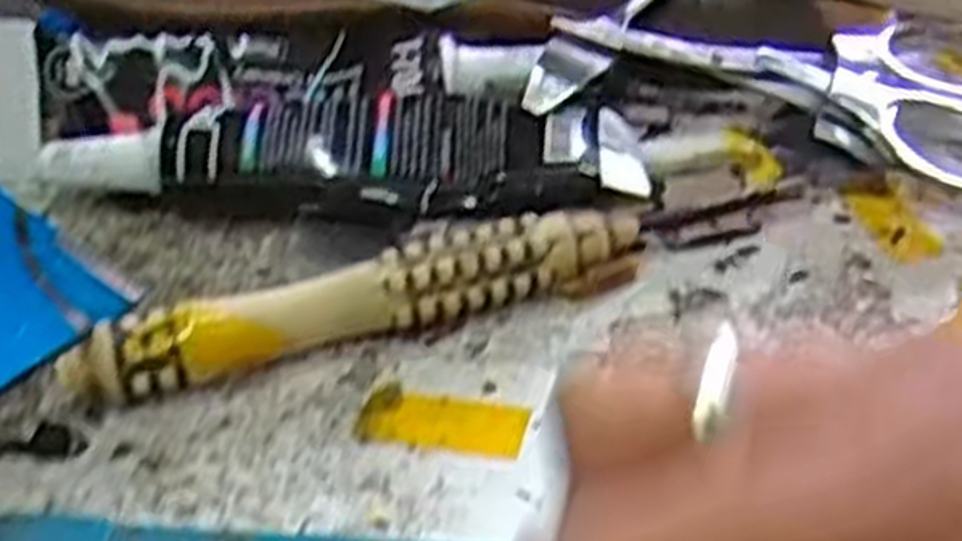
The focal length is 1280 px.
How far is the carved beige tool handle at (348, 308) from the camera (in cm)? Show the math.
Edges: (56, 373), (641, 230)
Real span ≈ 9.9 cm
Span in pixels = √((641 − 56)² + (373 − 230)²) = 602 px
Depth = focal length × real span ÷ span in pixels = 1280 × 9.9 ÷ 602 = 21.0 cm
